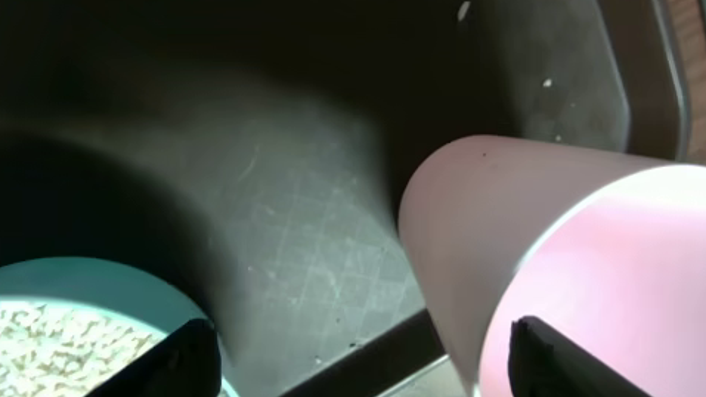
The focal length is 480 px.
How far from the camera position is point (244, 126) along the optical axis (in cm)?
15.2

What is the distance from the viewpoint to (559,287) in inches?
6.18

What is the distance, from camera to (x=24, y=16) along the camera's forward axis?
0.130 meters

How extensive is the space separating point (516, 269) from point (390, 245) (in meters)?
0.089

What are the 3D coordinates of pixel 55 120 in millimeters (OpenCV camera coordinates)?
(-87, -23, 140)

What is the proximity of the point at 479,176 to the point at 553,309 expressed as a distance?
0.062 m

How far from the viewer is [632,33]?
0.163 metres

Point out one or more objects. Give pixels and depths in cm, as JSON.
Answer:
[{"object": "pink cup", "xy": [622, 275], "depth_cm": 13.9}]

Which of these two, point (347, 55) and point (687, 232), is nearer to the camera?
point (687, 232)

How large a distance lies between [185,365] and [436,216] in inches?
2.89

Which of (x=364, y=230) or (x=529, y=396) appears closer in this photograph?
(x=529, y=396)

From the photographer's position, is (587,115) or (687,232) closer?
(687,232)

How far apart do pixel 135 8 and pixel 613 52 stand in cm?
16.1

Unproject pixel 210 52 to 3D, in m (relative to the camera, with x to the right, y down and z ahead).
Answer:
(-0.043, -0.044, 0.143)

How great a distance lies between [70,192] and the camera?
0.483ft

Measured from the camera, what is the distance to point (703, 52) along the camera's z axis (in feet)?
0.597

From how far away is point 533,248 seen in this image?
8.7 cm

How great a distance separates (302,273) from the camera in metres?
0.172
